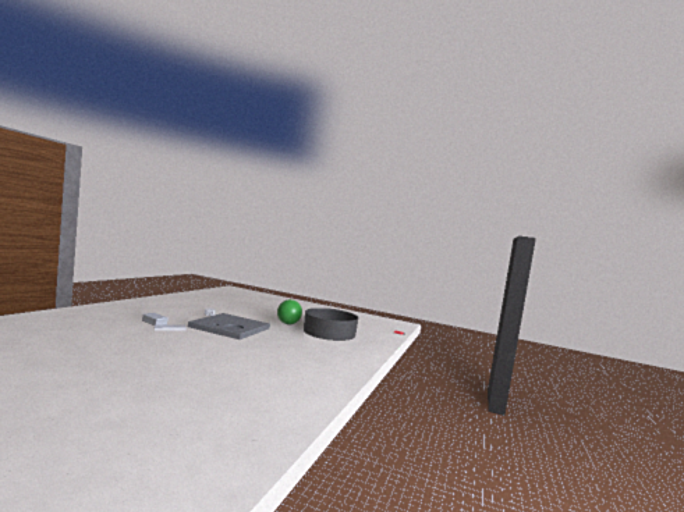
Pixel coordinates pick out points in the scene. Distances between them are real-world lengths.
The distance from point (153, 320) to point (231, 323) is 0.17 m.
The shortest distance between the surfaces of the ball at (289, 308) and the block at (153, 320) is 0.26 m.
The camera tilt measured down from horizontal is 4 degrees.
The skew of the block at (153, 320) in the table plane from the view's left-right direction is 32 degrees.
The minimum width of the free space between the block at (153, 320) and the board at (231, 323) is 0.05 m.
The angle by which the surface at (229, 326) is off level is 2 degrees.
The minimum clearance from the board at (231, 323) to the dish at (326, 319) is 0.08 m.
